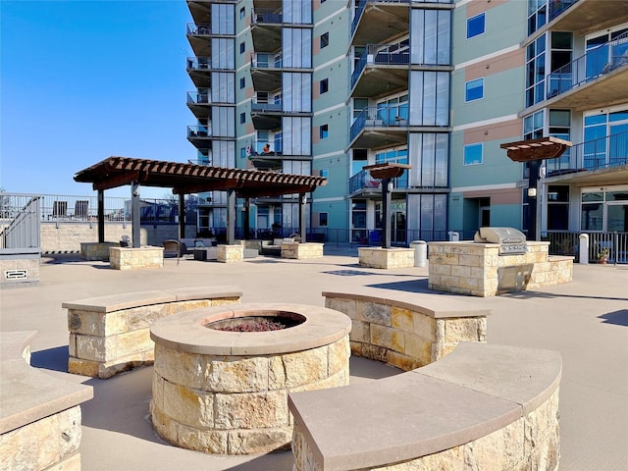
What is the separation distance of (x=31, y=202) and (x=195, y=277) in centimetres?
512

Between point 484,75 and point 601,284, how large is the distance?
622 inches

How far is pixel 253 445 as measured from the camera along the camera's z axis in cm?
301

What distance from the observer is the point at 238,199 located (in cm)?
3784

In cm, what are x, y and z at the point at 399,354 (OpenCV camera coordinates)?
(112, 155, 478)

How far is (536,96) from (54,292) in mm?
22564

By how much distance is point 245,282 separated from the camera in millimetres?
11117

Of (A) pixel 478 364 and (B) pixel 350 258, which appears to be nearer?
(A) pixel 478 364

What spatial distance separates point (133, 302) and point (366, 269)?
10.6 metres

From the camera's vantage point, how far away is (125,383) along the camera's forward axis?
438 cm

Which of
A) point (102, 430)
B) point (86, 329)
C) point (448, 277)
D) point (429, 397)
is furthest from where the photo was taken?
point (448, 277)

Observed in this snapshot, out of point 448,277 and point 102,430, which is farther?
point 448,277

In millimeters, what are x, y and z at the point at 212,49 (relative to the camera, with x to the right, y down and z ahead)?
(-10846, -19858, 39250)

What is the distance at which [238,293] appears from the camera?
540 centimetres

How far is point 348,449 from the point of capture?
1641 mm

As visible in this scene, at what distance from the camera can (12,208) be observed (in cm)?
1227

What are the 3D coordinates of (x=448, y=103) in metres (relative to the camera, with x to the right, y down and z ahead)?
(8.62, -8.43, 23.48)

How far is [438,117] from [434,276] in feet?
55.4

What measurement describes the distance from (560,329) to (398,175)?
339 inches

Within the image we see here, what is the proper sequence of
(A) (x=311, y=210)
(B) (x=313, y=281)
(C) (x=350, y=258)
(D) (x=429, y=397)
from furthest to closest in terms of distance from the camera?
(A) (x=311, y=210) → (C) (x=350, y=258) → (B) (x=313, y=281) → (D) (x=429, y=397)

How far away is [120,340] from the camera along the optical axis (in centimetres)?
462

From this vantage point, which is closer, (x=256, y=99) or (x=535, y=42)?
(x=535, y=42)

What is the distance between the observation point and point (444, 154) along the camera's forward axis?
23.5 m
